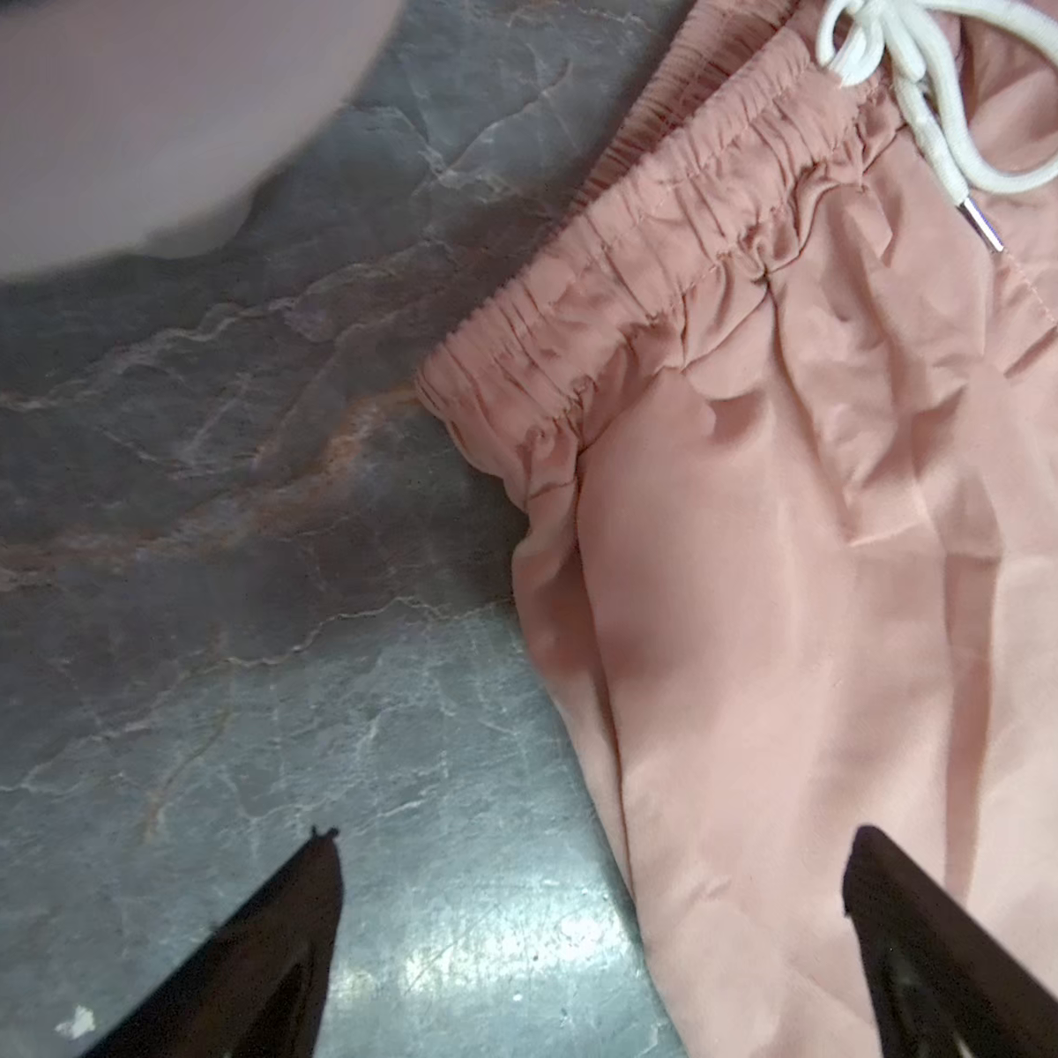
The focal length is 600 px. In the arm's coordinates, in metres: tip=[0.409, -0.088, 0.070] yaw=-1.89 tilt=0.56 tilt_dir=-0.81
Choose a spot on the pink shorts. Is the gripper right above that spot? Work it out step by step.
Pink shorts: at (980, 560)
Where the gripper would land: (521, 746)
Error right in the image ≈ 0.120 m
Error up in the image ≈ 0.044 m
Image right, in the arm's axes = (cos(yaw), sin(yaw)) = (cos(-1.89), sin(-1.89)) = (-0.314, -0.949)
Image up, in the arm's axes = (-sin(yaw), cos(yaw)) = (0.949, -0.314)
Move = error right · image right + error up · image up = 0.120 · (-0.314, -0.949) + 0.044 · (0.949, -0.314) = (0.004, -0.128) m
Goal = tip + move = (0.409, -0.088) + (0.004, -0.128) = (0.413, -0.216) m
Length of the move = √(0.004² + (-0.128)²) = 0.128 m
Lined up (within 0.02 m)? 0.128 ≥ 0.02, so no
